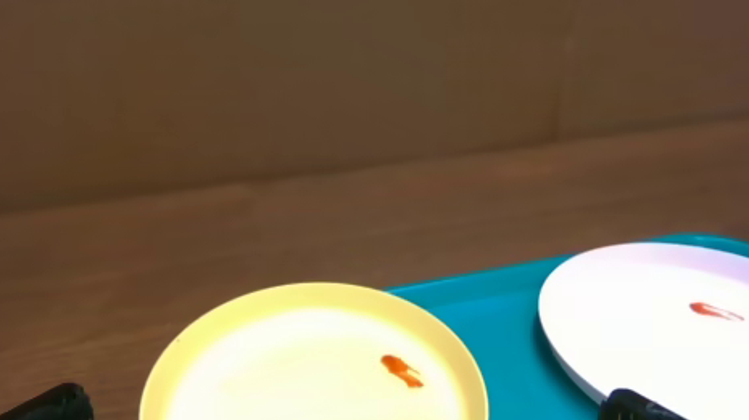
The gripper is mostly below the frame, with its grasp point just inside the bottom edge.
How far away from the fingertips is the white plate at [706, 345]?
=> around 31.7 centimeters
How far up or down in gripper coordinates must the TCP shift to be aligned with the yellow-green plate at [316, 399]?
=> down 15.4 centimeters
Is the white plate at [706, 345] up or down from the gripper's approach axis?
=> down
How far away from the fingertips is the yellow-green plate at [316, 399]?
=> around 22.3 centimeters
